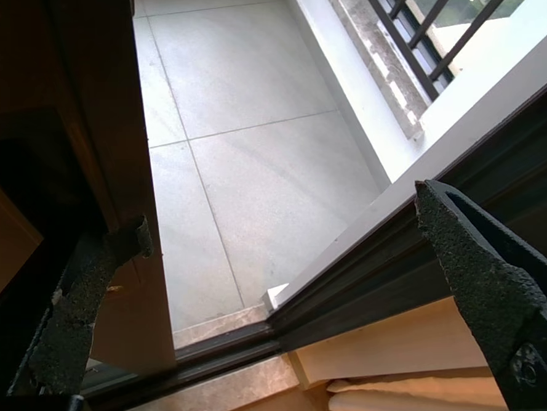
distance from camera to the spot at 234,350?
1.134m
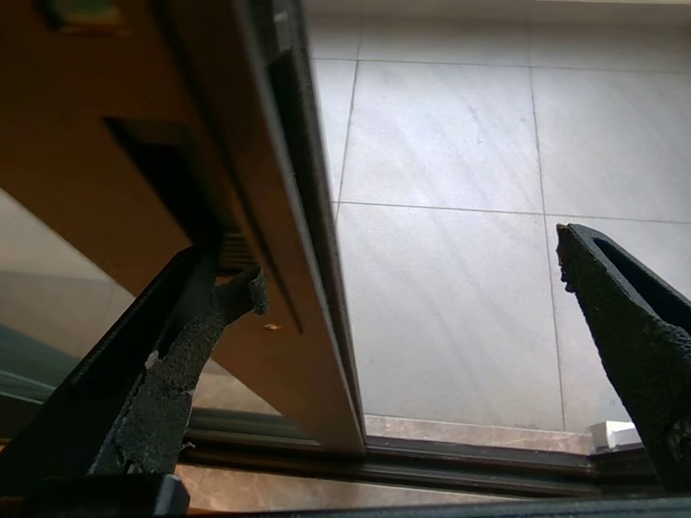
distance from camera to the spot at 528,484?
1.050m
